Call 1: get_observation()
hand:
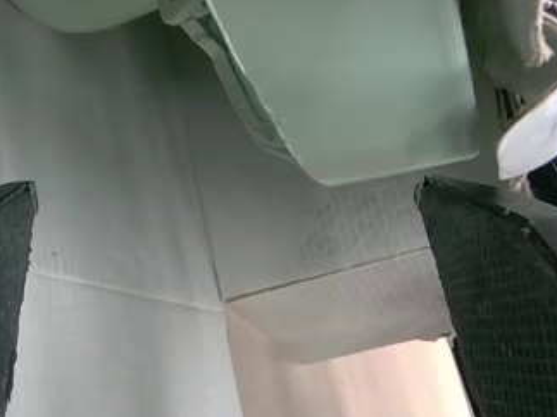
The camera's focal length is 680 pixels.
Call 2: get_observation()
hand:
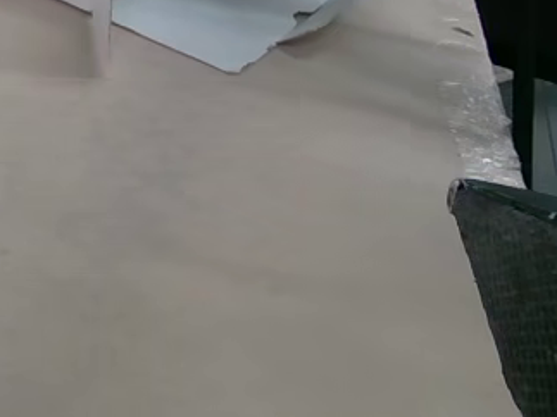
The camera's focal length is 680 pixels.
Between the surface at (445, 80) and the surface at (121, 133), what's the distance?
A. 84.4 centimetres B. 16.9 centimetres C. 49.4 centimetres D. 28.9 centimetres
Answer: B
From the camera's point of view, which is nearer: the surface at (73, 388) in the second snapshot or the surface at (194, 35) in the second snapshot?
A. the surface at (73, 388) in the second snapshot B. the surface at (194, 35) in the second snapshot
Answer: A
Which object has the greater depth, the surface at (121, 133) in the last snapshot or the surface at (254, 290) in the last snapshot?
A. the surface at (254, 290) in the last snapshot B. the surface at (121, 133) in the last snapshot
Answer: B
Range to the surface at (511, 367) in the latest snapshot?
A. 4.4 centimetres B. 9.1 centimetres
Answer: B
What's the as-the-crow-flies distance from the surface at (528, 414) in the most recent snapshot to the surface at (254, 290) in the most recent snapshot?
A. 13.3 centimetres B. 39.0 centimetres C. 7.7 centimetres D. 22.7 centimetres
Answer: A
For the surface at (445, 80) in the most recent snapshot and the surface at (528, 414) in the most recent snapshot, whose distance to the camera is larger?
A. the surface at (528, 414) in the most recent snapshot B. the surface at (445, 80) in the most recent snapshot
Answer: B
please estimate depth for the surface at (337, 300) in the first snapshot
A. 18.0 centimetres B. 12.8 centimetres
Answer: A
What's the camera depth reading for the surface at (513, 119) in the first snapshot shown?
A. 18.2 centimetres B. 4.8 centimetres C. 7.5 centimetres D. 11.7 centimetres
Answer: C
